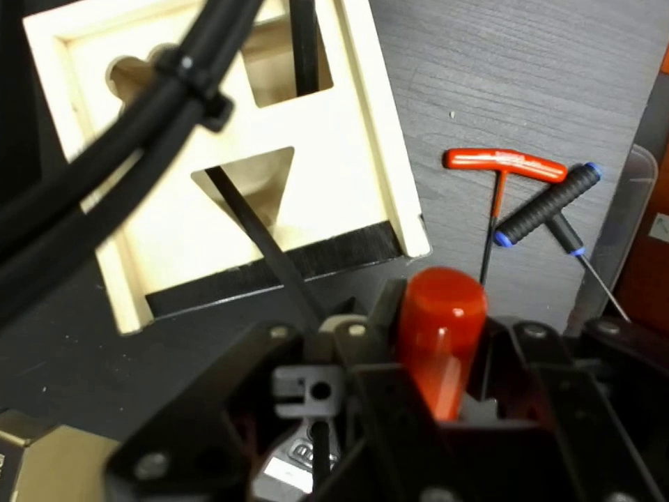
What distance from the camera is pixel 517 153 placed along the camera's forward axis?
1.112 feet

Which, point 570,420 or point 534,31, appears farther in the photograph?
point 534,31

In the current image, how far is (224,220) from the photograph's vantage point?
220 mm

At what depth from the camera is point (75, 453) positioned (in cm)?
55.0

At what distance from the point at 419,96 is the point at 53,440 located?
46.7 centimetres

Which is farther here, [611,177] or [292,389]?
[611,177]

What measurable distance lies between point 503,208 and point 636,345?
0.798ft

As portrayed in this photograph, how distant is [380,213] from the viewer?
0.219 m

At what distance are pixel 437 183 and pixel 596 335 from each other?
0.235 m

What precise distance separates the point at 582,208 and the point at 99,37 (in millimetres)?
308

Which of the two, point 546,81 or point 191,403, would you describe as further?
point 546,81

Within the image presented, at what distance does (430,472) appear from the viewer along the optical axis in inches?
2.94

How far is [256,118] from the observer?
217 mm

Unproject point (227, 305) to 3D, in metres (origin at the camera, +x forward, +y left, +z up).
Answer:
(0.361, 0.076, -0.039)

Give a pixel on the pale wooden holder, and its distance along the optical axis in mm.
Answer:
[341, 173], 218 mm

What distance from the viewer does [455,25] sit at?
1.111 ft

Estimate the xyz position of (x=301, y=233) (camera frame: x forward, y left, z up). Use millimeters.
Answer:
(221, 14, 8)

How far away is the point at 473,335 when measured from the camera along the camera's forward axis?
126mm
